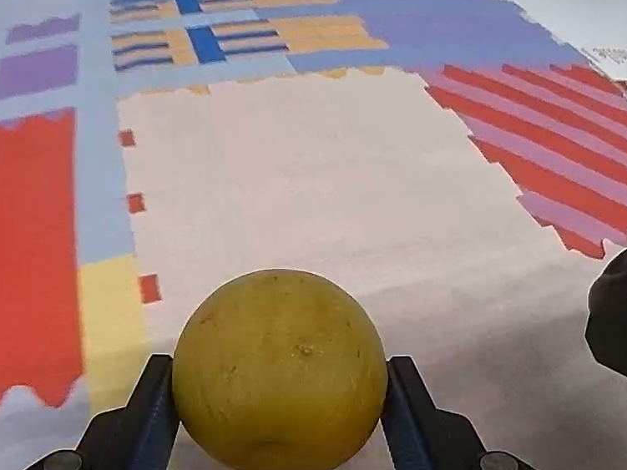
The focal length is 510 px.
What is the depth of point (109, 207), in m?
0.218
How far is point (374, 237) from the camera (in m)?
0.216
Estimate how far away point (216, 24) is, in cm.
34.9
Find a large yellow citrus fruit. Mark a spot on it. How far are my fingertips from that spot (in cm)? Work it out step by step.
Where the fingertips would meet: at (279, 372), depth ≈ 13.1 cm
Large yellow citrus fruit: at (278, 361), depth ≈ 9.6 cm
Ahead = object depth - fingertip depth = 9.6 - 13.1 = -3.5 cm
Right of the fingertips ≈ 0.0 cm
Down from the fingertips ≈ -1.1 cm
Distance = √(ahead² + right² + down²) = √((-3.5)² + 0.0² + (-1.1)²) = 3.7 cm
